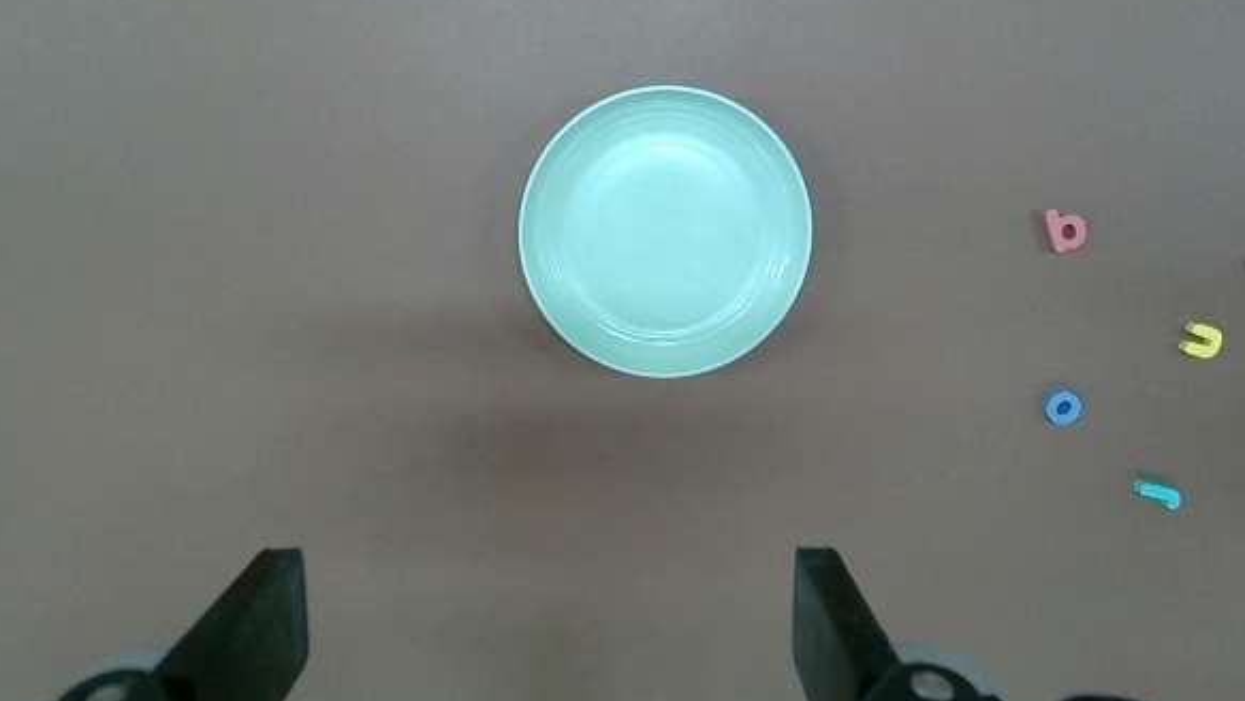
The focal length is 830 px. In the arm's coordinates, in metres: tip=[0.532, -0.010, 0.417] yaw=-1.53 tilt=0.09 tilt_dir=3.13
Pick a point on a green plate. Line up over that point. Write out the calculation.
Green plate: pixel (667, 231)
Where the gripper would land: (592, 238)
Offset right in the image ≈ 0.051 m
Offset up in the image ≈ 0.003 m
Image right, in the arm's axes = (cos(yaw), sin(yaw)) = (cos(-1.53), sin(-1.53)) = (0.041, -0.999)
Image up, in the arm's axes = (-sin(yaw), cos(yaw)) = (0.999, 0.041)
Move = offset right × image right + offset up × image up = 0.051 × (0.041, -0.999) + 0.003 × (0.999, 0.041) = (0.005, -0.051) m
Target = tip + move = (0.532, -0.010) + (0.005, -0.051) = (0.537, -0.061) m
Length of the move = √(0.005² + (-0.051)²) = 0.051 m
Lined up before the move (within 0.02 m)? 0.051 ≥ 0.02, so no
